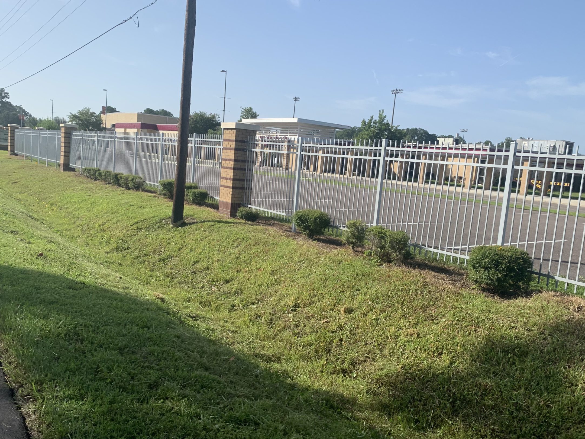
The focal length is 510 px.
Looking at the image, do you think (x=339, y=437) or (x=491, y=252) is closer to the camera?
(x=339, y=437)

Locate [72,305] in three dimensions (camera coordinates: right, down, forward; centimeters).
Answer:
(-245, 96, 556)

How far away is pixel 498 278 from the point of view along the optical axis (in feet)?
20.1

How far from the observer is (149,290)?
312 inches

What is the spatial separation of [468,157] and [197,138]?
9.02 m

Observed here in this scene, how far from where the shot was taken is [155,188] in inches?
694

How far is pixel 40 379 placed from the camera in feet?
12.4

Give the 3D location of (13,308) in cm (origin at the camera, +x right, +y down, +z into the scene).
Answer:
(-290, 93, 517)

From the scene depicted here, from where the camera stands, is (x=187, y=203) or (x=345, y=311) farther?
(x=187, y=203)

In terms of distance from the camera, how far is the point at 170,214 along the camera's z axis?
12057 mm

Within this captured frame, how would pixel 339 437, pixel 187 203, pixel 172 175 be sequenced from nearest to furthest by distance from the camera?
1. pixel 339 437
2. pixel 187 203
3. pixel 172 175

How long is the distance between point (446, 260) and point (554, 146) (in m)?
2.23

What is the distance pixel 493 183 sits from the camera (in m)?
7.48

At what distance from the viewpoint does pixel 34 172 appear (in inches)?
936

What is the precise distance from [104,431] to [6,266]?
468 centimetres

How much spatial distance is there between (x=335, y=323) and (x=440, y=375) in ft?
5.29

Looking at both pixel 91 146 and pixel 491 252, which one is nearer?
pixel 491 252

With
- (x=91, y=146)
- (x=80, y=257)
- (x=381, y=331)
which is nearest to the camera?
(x=381, y=331)

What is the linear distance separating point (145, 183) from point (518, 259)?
14.0m

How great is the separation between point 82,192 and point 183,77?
807cm

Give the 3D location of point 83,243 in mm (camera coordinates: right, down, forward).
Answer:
(-4818, 550, 11564)

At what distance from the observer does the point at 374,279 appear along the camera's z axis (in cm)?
697

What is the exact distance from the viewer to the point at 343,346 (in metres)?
5.86
